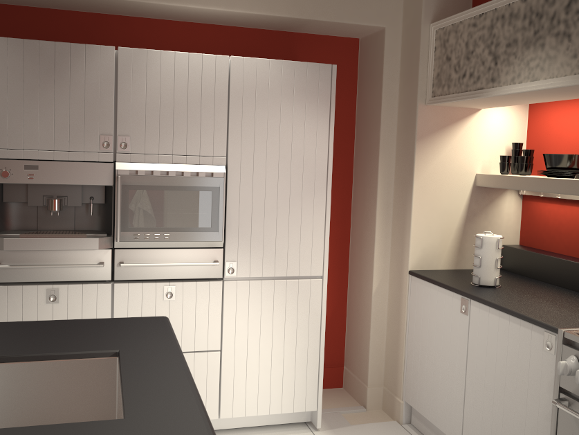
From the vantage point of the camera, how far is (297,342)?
12.4 ft

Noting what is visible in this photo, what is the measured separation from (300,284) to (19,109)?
1.86m

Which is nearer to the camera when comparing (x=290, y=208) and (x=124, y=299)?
(x=124, y=299)

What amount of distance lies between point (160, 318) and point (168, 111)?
1.35 meters

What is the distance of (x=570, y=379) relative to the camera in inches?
103

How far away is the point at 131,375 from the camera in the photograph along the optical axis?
187cm

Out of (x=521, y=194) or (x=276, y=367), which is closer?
(x=276, y=367)

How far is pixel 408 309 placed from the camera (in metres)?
3.99

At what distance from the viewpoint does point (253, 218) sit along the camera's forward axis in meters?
3.61

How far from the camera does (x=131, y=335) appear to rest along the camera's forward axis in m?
2.26

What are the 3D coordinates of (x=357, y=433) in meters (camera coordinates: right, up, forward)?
(0.43, -1.35, 3.89)

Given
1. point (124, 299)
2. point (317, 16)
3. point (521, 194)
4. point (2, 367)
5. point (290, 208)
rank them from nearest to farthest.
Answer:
point (2, 367)
point (124, 299)
point (290, 208)
point (317, 16)
point (521, 194)

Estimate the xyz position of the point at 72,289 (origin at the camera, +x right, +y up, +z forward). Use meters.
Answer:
(-1.19, -0.40, 3.34)

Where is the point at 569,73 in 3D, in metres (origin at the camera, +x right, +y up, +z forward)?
(1.24, 0.64, 2.73)

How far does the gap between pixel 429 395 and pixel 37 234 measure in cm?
246

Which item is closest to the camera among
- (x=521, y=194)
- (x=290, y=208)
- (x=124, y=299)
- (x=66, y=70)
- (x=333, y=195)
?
(x=66, y=70)

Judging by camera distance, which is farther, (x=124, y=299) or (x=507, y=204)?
(x=507, y=204)

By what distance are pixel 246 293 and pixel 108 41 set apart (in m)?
1.87

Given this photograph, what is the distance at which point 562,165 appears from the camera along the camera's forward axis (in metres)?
3.51

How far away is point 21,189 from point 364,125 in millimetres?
2310

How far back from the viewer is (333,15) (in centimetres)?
393

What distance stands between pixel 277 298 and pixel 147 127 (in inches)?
49.8

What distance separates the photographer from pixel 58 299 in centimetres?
333
